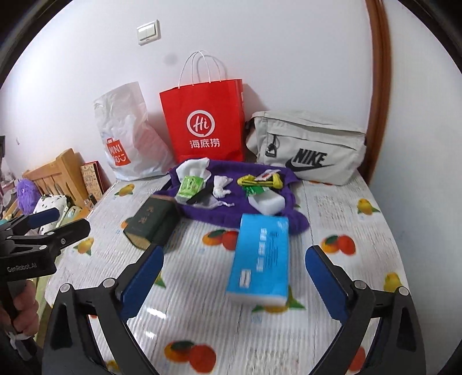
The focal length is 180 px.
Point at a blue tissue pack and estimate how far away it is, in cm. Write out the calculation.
Position in the image: (260, 259)
Endpoints: (233, 256), (289, 262)
Apparent size = sqrt((289 - 233)^2 + (262 - 256)^2) = 56 px
True size ≈ 8.5 cm
Depth = focal length * true size / apparent size = 180 * 8.5 / 56 = 27.3 cm
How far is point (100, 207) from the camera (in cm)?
46.9
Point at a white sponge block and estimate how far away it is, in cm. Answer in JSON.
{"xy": [267, 203], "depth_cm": 36.6}
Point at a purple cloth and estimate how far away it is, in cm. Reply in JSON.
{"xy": [231, 213], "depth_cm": 36.6}
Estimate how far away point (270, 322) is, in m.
0.222
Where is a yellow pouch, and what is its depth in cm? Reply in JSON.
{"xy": [260, 181], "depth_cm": 42.3}
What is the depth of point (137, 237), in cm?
30.7
